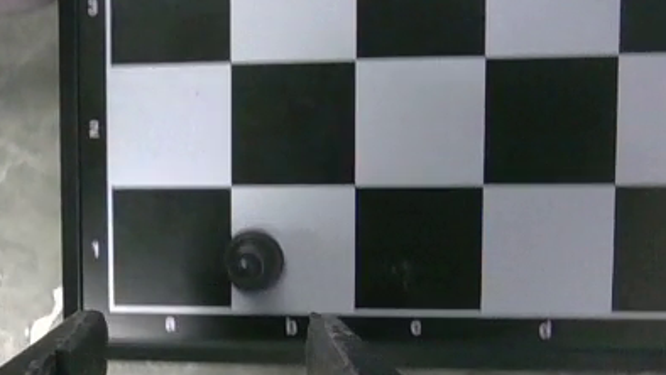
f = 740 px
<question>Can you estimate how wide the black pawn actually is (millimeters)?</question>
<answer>roughly 15 mm</answer>
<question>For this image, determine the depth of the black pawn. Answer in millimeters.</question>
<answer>roughly 188 mm</answer>
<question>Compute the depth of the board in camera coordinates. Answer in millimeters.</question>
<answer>roughly 180 mm</answer>
